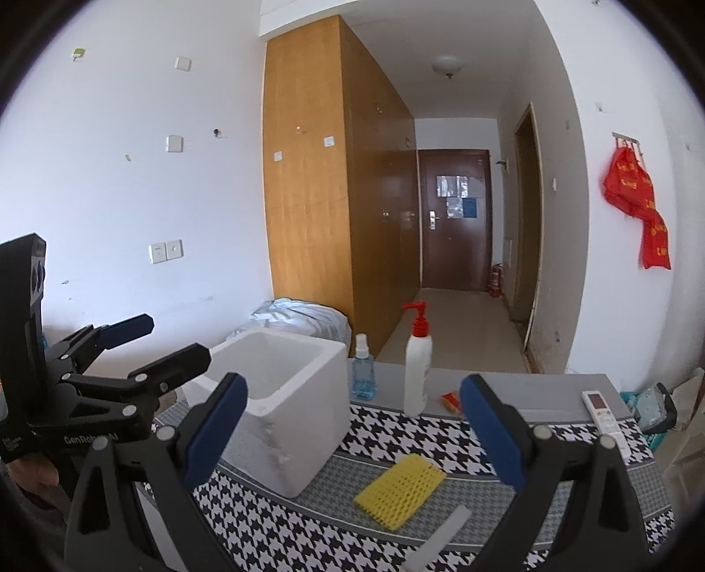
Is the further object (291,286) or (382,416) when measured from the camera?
(291,286)

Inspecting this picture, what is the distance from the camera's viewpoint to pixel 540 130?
4.266ft

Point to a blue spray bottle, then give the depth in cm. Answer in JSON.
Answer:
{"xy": [364, 374], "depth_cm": 48.2}

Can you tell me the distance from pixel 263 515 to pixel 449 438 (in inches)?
11.71

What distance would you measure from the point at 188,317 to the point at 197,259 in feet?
0.97

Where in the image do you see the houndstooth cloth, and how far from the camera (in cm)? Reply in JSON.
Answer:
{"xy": [445, 445], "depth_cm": 35.7}

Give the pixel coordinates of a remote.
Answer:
(604, 414)

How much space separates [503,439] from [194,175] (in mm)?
1488

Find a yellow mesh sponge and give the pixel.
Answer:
(399,491)

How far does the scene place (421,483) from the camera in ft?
0.92

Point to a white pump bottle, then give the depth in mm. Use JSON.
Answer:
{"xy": [417, 374], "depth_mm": 406}

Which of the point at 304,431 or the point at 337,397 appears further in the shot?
the point at 337,397

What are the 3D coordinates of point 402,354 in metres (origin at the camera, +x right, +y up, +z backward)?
(0.396, -0.445, -2.112)

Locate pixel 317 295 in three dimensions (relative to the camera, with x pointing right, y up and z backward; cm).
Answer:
(-21.9, 2.7, -167.4)

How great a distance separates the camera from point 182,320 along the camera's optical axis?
1141 millimetres

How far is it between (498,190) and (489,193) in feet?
0.48

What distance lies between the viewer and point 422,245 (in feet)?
12.37

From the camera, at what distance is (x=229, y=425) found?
0.09 metres

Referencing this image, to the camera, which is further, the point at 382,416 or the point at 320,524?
the point at 382,416

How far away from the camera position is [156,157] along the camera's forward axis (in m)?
0.86

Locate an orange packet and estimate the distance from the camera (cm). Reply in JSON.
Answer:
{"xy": [452, 401], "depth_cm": 43.2}

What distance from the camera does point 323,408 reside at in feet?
1.06

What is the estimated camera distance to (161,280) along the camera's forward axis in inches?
39.87
